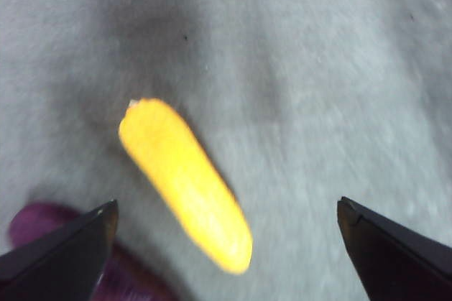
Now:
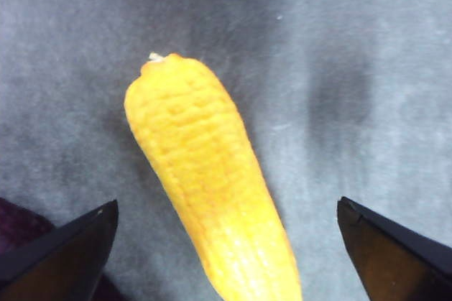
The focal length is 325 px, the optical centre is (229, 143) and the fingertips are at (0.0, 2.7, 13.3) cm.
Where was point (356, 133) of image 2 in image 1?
[272, 129]
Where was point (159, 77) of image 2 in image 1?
[138, 116]
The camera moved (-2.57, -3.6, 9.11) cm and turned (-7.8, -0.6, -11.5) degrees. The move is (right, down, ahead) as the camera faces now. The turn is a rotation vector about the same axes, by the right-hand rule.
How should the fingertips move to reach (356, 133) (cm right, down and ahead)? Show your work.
Match in image 1: (272, 129)
Lens distortion: small
Corrected for the turn = (272, 129) rotated by (7.8, 0.6, 11.5) degrees = (282, 94)
Disparity in x = 282 - 356 = -74 px
Pixels from centre = 282 - 229 = 53 px
Depth = (focal length · move right - pixels from centre · move ahead) / disparity = (325 · (-2.57) - 53 · 9.11) / (-74) = (-835.25 - 482.83) / (-74) = -1318.08 / (-74) = 17.8 cm
Right of the camera = (x - centre x) · depth / focal length = (356 - 229) · 17.8 / 325 = 7.0 cm
Down from the camera = (y - centre y) · depth / focal length = (133 - 143) · 17.8 / 325 = -0.5 cm
From the fingertips = (right, down, depth) - fingertips = (7.0, -0.5, 17.8) - (0.0, 2.7, 13.3) = (7.0, -3.2, 4.5) cm
Would closing now pinch that exact spot? no
